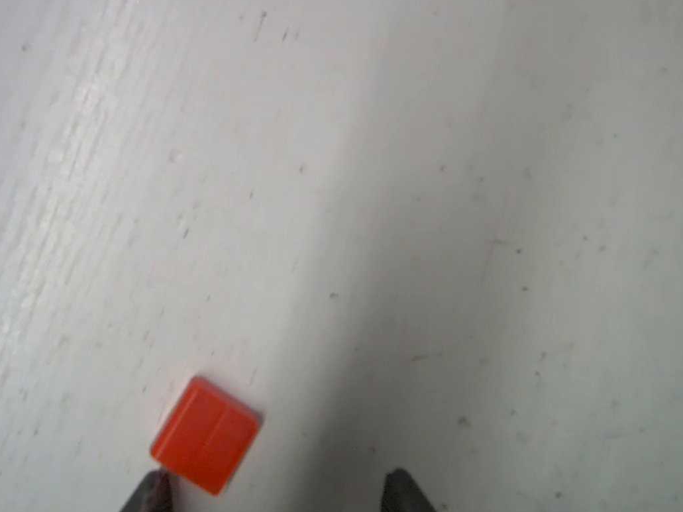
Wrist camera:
* **the orange cap at x=205, y=434 horizontal side vs hand:** Left
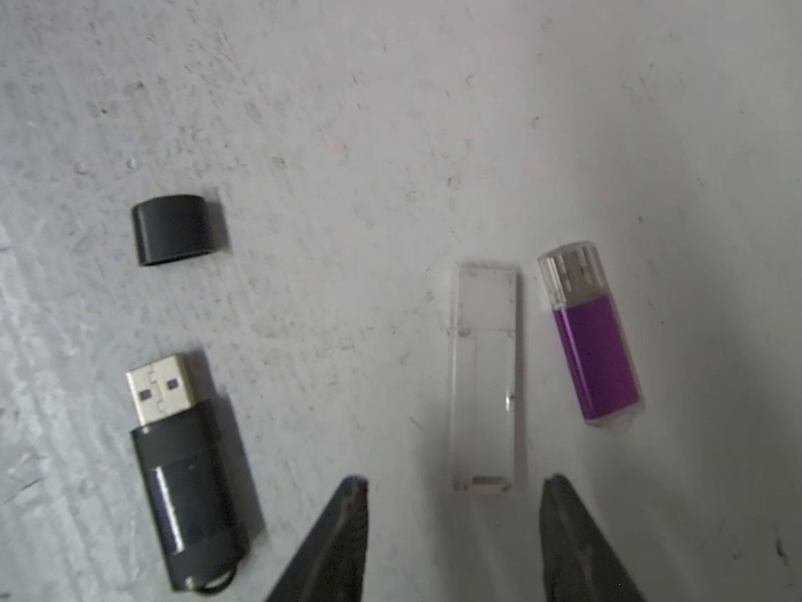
* **the purple drive at x=593, y=342 horizontal side vs hand:** Right
